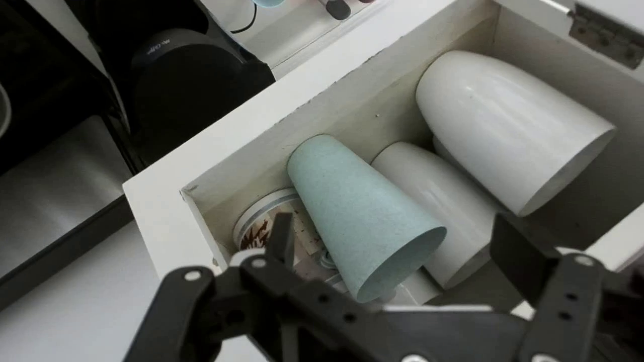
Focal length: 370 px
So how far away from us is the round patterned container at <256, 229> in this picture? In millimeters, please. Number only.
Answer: 329
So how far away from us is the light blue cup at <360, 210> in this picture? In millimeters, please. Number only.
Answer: 274
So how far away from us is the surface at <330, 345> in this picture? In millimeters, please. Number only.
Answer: 81
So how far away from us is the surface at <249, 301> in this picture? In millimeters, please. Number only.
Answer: 113
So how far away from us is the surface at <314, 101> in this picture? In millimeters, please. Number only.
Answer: 294
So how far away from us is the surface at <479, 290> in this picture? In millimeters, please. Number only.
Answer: 402
